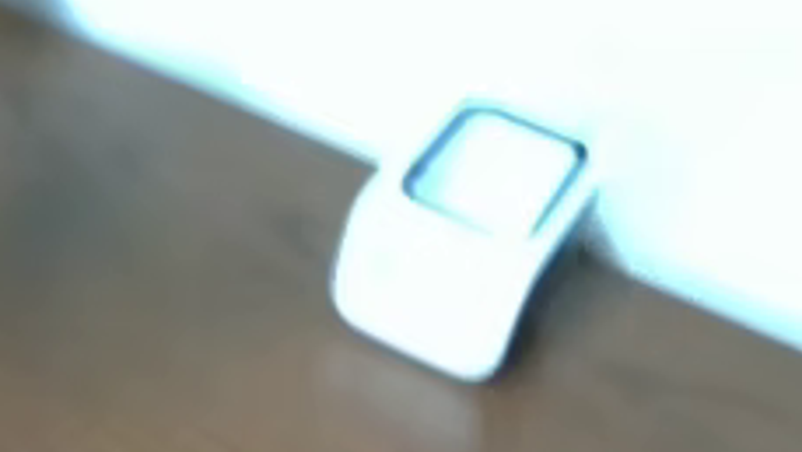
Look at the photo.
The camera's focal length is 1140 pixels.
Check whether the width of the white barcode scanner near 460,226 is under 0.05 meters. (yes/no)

No

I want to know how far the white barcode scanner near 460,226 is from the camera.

About 20.1 inches from the camera.

